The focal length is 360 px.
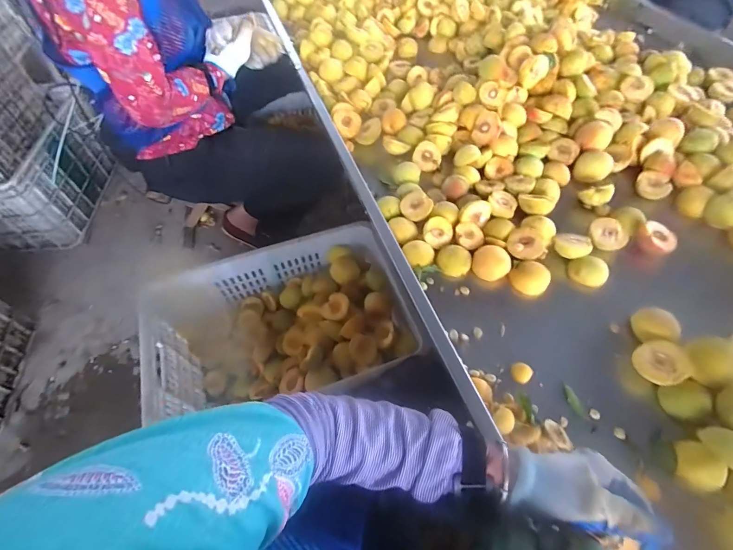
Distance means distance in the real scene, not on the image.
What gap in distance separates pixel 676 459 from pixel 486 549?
13.20 inches

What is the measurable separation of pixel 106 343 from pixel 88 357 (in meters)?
0.06

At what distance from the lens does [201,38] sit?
0.84 meters

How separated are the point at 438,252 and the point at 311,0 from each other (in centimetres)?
112.9

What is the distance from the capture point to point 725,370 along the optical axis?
0.50 meters

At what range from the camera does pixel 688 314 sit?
2.418ft

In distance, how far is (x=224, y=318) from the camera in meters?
0.95

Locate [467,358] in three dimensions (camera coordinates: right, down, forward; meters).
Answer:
(0.154, 0.127, 0.551)

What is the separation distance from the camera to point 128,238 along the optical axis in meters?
1.24

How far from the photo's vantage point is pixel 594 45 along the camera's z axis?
1.03m

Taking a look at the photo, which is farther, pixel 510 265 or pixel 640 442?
pixel 510 265

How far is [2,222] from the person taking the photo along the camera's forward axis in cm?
113.0

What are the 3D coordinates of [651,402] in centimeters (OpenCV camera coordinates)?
(41.1, 18.5, 52.2)

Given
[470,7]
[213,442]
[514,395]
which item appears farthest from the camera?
[470,7]

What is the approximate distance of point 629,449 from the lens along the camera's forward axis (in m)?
0.48

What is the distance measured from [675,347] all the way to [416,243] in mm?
411

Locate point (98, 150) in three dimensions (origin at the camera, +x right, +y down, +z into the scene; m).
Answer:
(-1.030, -0.477, 1.391)

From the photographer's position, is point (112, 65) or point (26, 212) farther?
point (26, 212)

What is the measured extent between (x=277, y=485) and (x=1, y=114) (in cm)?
144.3

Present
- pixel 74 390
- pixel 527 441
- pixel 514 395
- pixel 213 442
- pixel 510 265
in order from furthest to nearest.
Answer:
pixel 74 390 → pixel 510 265 → pixel 514 395 → pixel 527 441 → pixel 213 442

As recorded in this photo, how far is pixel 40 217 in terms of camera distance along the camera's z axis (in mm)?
1134

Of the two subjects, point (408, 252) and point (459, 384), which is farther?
point (408, 252)

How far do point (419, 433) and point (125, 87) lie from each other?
31.78 inches
